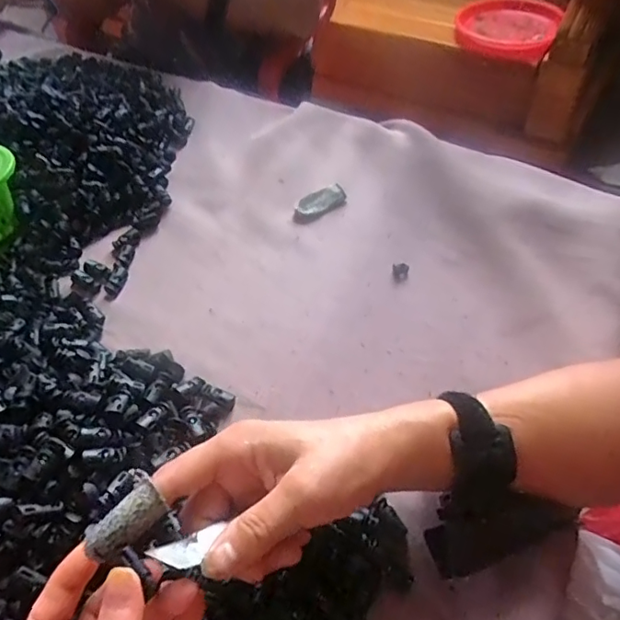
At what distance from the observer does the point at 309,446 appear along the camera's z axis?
0.274m

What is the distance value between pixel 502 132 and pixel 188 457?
4.746ft

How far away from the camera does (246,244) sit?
53.0cm

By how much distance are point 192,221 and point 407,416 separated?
0.348 metres

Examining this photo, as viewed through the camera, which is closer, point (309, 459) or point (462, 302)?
point (309, 459)

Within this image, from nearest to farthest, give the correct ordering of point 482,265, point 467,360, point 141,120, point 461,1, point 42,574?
1. point 42,574
2. point 467,360
3. point 482,265
4. point 141,120
5. point 461,1

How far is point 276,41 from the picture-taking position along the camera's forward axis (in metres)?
0.921

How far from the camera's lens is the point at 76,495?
1.108 feet

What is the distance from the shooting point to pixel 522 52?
111.1 centimetres

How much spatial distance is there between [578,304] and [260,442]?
1.057 feet

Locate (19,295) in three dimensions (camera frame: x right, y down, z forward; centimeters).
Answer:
(-26.4, -1.3, 48.0)

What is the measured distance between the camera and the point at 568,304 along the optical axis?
1.489ft

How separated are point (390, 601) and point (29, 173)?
0.530 m

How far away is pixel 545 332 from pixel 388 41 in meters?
0.976

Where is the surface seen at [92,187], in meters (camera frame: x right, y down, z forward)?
(-0.226, -0.128, 0.547)

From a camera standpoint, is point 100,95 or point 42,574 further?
point 100,95

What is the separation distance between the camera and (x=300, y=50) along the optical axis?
949 mm

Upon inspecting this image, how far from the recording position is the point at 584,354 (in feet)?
1.399

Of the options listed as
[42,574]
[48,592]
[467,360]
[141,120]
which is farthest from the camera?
[141,120]

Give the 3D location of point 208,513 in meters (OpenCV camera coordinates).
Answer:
(-0.054, 0.108, 0.280)

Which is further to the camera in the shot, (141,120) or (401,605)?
(141,120)

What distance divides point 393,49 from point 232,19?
497 millimetres

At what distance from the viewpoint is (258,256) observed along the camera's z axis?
52.1cm
